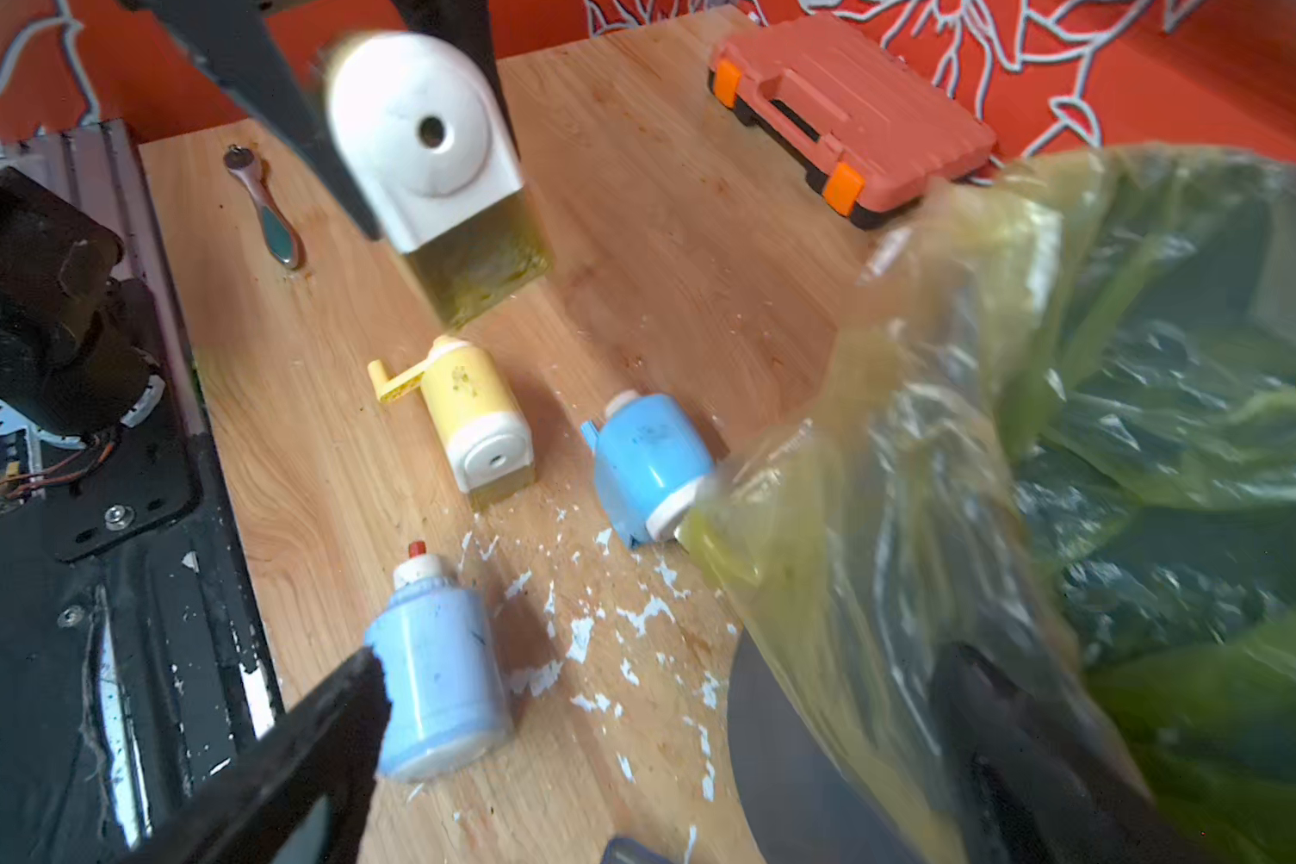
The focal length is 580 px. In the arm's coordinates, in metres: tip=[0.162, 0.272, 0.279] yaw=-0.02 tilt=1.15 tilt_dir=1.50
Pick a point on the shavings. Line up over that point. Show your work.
Shavings: at (581, 644)
Where the gripper would land: (603, 796)
Offset right in the picture ≈ -0.017 m
Offset up in the picture ≈ 0.068 m
Picture right, in the arm's axes = (cos(yaw), sin(yaw)) = (cos(-0.02), sin(-0.02)) = (1.000, -0.020)
Picture up, in the arm's axes = (-sin(yaw), cos(yaw)) = (0.020, 1.000)
Move = offset right × picture right + offset up × picture up = -0.017 × (1.000, -0.020) + 0.068 × (0.020, 1.000) = (-0.016, 0.068) m
Goal = tip + move = (0.162, 0.272) + (-0.016, 0.068) = (0.146, 0.340) m
Distance to move = √((-0.016)² + 0.068²) = 0.070 m
Lined up to begin with (within 0.02 m)? 0.070 ≥ 0.02, so no
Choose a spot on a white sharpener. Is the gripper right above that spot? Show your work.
White sharpener: at (421, 133)
Where the gripper would land: (603, 796)
Offset right in the picture ≈ -0.068 m
Offset up in the picture ≈ 0.123 m
Picture right, in the arm's axes = (cos(yaw), sin(yaw)) = (cos(-0.02), sin(-0.02)) = (1.000, -0.020)
Picture up, in the arm's axes = (-sin(yaw), cos(yaw)) = (0.020, 1.000)
Move = offset right × picture right + offset up × picture up = -0.068 × (1.000, -0.020) + 0.123 × (0.020, 1.000) = (-0.066, 0.124) m
Goal = tip + move = (0.162, 0.272) + (-0.066, 0.124) = (0.096, 0.396) m
Distance to move = √((-0.066)² + 0.124²) = 0.140 m
Lined up (within 0.02 m)? 0.140 ≥ 0.02, so no
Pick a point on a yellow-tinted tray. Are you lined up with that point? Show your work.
Yellow-tinted tray: at (490, 267)
Where the gripper would land: (603, 796)
Offset right in the picture ≈ -0.054 m
Offset up in the picture ≈ 0.120 m
Picture right, in the arm's axes = (cos(yaw), sin(yaw)) = (cos(-0.02), sin(-0.02)) = (1.000, -0.020)
Picture up, in the arm's axes = (-sin(yaw), cos(yaw)) = (0.020, 1.000)
Move = offset right × picture right + offset up × picture up = -0.054 × (1.000, -0.020) + 0.120 × (0.020, 1.000) = (-0.052, 0.121) m
Goal = tip + move = (0.162, 0.272) + (-0.052, 0.121) = (0.110, 0.393) m
Distance to move = √((-0.052)² + 0.121²) = 0.132 m
Lined up (within 0.02 m)? 0.132 ≥ 0.02, so no
